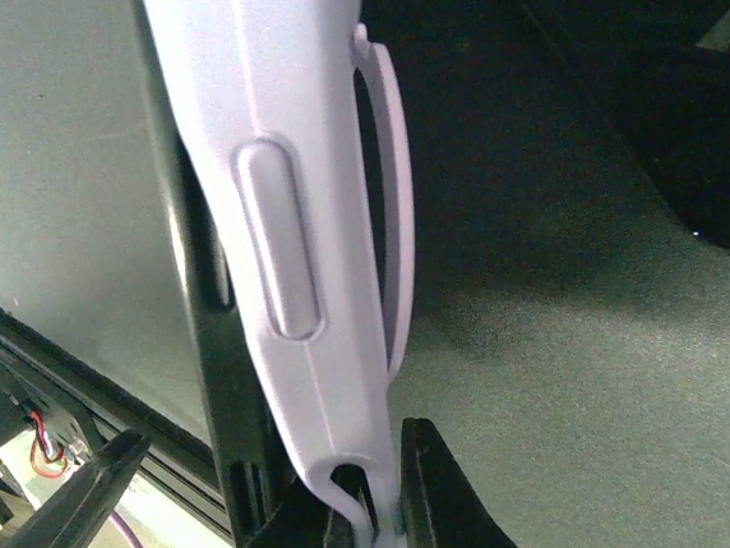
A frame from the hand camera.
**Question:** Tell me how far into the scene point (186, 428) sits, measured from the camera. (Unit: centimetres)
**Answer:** roughly 24.9 centimetres

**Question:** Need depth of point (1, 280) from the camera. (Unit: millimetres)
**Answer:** roughly 301 millimetres

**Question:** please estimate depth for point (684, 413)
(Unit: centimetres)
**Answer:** roughly 9.6 centimetres

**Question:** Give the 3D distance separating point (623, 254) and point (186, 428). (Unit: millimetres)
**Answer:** roughly 225 millimetres

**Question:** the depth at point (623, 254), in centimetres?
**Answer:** roughly 8.8 centimetres

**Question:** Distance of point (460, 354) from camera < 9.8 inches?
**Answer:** yes

